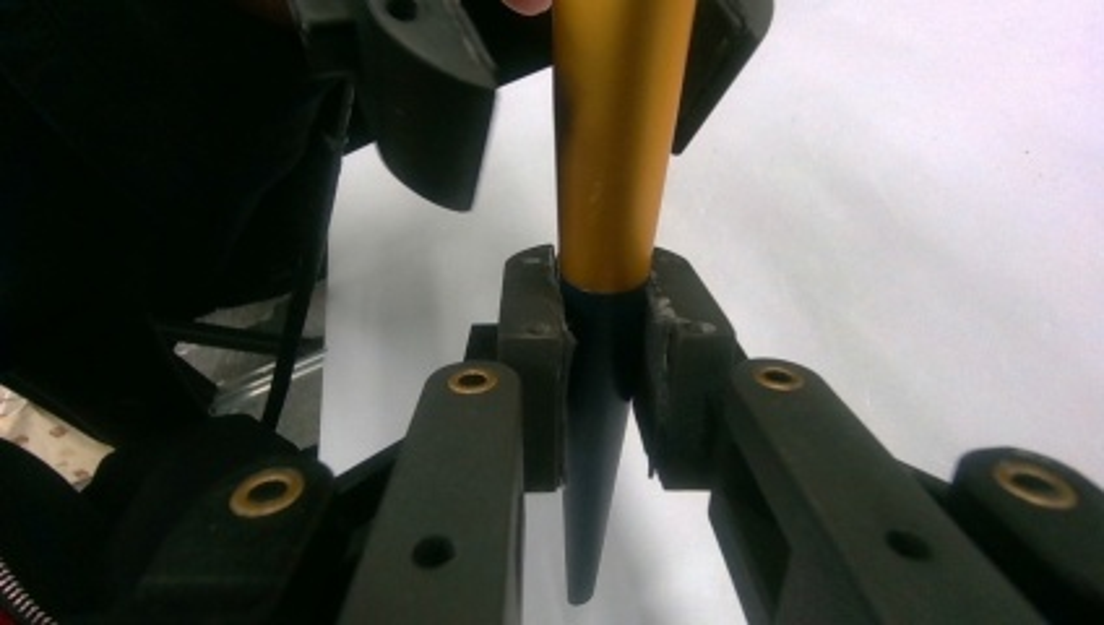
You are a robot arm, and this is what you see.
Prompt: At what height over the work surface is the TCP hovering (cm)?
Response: 9.1 centimetres

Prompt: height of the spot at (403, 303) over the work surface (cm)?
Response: 0.0 centimetres

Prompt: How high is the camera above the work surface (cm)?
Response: 17.6 centimetres

